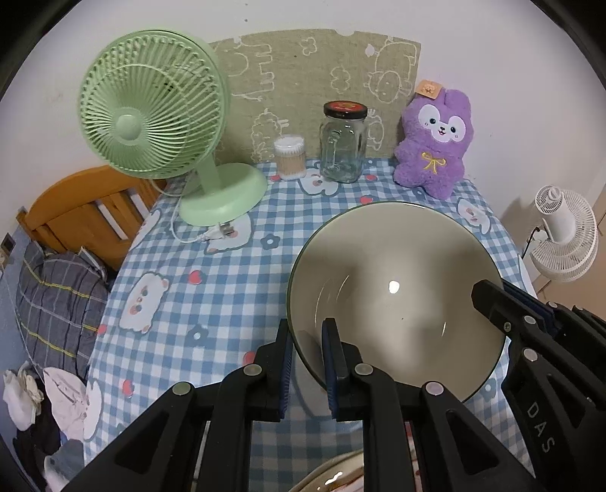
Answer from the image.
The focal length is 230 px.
How far is the spot at pixel (303, 456) from me, looking through this camera in m? A rough figure will do. Reply in plain English.
About 0.17 metres.
From where the camera stands, is the spot at pixel (266, 173) or the spot at pixel (268, 203) closer? Reply in plain English.
The spot at pixel (268, 203) is closer.
the depth at the spot at pixel (199, 151) in m? A rough figure will do. Reply in plain English.
0.24 metres.
Distance of the spot at pixel (410, 261) from the lens in m? A rough figure will do. Reply in plain English.
Its depth is about 0.16 metres.
